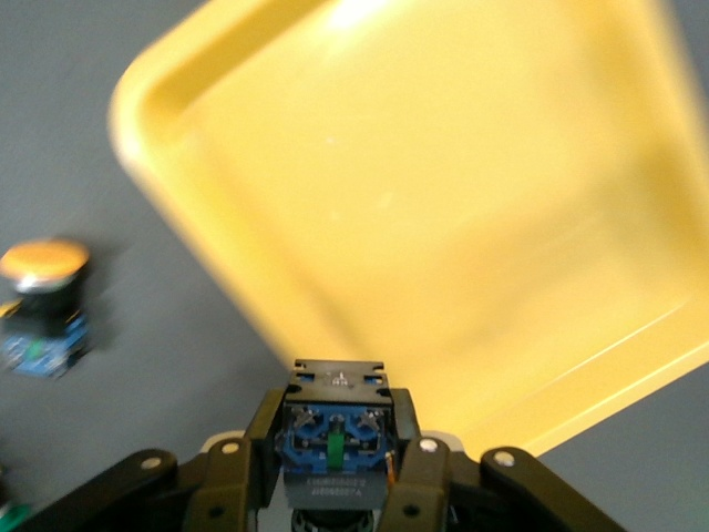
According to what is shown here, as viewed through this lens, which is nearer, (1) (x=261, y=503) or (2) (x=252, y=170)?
(1) (x=261, y=503)

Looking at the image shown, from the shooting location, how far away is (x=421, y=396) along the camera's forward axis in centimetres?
30.7

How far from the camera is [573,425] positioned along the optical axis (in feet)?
0.938

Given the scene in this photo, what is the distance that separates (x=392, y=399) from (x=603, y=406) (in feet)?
0.685

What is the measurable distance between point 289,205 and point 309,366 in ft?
0.420

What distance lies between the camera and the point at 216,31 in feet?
0.672

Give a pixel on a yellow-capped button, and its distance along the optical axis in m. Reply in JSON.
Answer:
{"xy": [335, 436], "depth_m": 0.128}

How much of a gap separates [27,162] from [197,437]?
211 millimetres

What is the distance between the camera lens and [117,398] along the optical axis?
299 mm

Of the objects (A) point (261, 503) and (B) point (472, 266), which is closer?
(A) point (261, 503)

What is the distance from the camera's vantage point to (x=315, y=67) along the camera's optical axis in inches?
9.32

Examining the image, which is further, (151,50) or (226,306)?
(226,306)

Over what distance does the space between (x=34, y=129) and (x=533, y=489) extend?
298 millimetres

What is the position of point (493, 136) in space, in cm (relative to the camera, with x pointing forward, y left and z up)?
(25.4, -8.1, 7.8)

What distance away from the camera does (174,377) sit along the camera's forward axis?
29.6 cm

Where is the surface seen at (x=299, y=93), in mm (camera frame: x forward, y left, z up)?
(241, 33, 98)

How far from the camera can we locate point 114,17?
0.748 feet

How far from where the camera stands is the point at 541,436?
28.9 cm
